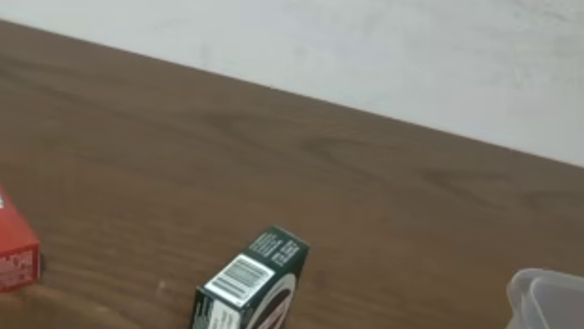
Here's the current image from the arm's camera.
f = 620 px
The image puts the spot at pixel (131, 10) at a depth of 22.9 inches.
From the lens, the spot at pixel (452, 165) is about 22.5 inches away.
Depth-wise, the spot at pixel (16, 29) exceeds the spot at pixel (193, 278) by 8.9 inches.
Of the pair the spot at pixel (373, 259) and the spot at pixel (507, 224), the one farther out is the spot at pixel (507, 224).
